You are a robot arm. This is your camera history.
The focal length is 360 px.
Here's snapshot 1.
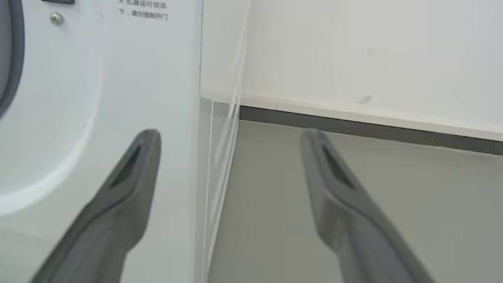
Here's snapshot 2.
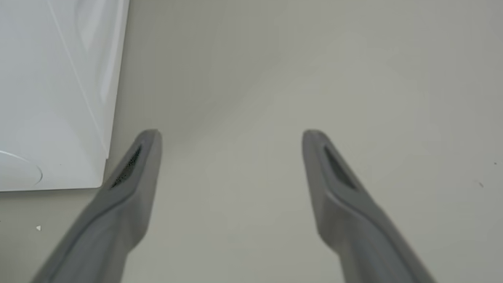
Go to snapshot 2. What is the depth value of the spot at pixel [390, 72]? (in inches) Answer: 26.3 inches
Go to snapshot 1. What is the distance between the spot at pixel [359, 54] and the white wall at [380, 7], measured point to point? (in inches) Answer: 4.3 inches
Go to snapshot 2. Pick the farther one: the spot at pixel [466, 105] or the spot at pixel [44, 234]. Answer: the spot at pixel [466, 105]
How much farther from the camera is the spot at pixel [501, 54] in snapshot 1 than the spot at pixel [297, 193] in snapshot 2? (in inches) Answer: 11.7 inches
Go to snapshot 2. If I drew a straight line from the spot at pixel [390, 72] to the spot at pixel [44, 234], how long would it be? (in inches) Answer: 24.1 inches
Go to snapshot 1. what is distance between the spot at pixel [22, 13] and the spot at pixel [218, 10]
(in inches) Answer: 5.4 inches
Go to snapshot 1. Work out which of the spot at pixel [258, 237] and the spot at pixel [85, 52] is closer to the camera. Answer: the spot at pixel [85, 52]
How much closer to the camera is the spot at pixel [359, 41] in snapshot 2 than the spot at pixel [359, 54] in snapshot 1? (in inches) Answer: 5.1 inches
